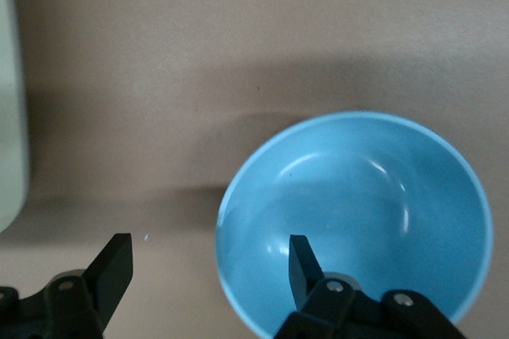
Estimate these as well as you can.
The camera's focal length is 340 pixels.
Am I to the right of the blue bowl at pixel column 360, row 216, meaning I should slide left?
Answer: nope
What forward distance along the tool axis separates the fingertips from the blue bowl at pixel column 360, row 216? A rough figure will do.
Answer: It's 0.04 m.
